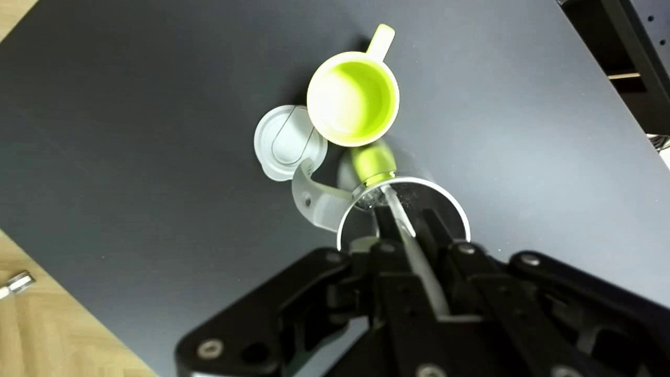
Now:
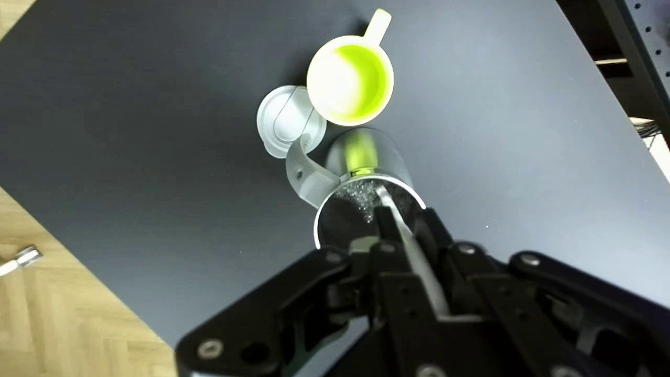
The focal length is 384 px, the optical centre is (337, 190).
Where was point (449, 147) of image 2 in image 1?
[457, 167]
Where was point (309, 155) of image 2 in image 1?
[313, 178]
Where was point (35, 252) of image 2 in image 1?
[28, 278]
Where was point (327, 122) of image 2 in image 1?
[329, 143]
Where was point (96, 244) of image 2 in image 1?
[84, 275]
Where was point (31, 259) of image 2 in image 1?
[23, 286]
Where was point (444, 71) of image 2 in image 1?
[450, 87]
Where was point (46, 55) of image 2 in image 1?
[34, 77]
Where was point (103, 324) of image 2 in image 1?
[98, 352]
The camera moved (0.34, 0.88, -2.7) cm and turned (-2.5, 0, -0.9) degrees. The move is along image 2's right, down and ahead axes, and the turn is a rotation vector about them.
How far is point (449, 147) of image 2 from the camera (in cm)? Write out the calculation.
In image 1: (457, 167)
Lens distortion: small
With the camera's turn undone = (457, 167) rotated by (2.5, 0, 0.9) degrees = (458, 152)
Shift in x = 458 - 449 = 9 px, too small to triangulate
Depth by eye ~ 48.7 cm
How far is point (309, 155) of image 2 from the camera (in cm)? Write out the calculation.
In image 1: (313, 178)
Lens distortion: small
With the camera's turn undone = (313, 178) rotated by (2.5, 0, 0.9) degrees = (313, 161)
Shift in y = 161 - 155 = 6 px, too small to triangulate
Depth by eye ~ 49.3 cm
